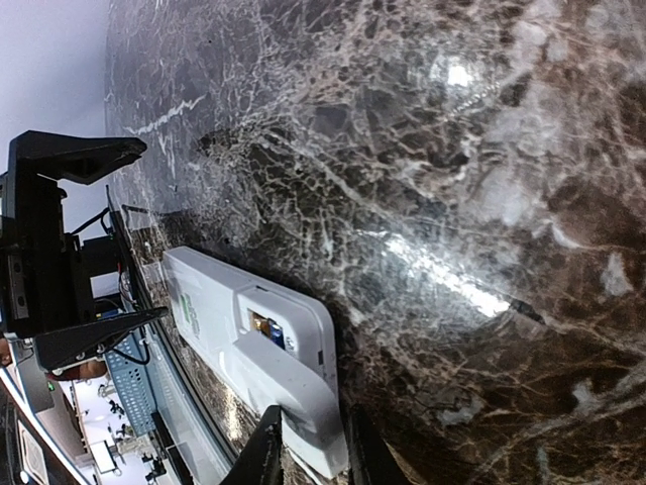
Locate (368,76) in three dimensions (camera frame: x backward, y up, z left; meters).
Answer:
(-0.072, 0.038, -0.013)

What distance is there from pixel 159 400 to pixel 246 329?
646 millimetres

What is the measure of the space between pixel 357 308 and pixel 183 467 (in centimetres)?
84.6

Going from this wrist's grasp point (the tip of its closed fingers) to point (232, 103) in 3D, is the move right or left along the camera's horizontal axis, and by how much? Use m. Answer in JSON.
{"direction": "left", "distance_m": 0.032}

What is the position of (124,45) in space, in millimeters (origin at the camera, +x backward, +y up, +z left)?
(-311, 225, 216)

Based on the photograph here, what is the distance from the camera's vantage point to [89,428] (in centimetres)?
275.1

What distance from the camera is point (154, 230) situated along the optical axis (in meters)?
0.275

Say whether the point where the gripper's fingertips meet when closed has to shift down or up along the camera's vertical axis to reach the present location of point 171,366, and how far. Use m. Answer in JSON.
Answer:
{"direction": "down", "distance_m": 0.091}

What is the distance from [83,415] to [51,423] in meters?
0.537

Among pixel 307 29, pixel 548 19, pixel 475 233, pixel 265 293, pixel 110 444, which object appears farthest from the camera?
pixel 110 444

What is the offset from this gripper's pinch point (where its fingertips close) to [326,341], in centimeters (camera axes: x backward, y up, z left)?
(-0.3, 2.4, -0.3)

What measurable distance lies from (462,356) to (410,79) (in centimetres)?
5.9

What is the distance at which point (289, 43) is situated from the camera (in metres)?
0.091

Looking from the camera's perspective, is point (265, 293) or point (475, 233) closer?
point (475, 233)

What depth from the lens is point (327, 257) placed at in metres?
0.097

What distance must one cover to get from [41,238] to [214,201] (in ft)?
0.415

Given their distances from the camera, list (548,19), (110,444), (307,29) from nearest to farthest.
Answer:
(548,19), (307,29), (110,444)

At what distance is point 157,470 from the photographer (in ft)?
8.391

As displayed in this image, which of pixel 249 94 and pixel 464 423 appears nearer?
pixel 464 423

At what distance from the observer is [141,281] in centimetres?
40.8

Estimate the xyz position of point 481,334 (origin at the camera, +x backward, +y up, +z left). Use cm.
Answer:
(-6.2, -1.8, -3.4)

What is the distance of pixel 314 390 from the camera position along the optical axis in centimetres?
8.6

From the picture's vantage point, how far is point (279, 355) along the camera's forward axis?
0.095 metres

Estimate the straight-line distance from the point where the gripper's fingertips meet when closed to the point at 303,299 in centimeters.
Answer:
3.6

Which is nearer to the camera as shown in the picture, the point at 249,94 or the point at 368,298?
the point at 368,298

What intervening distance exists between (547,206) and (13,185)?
23.6 centimetres

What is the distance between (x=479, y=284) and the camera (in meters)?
0.061
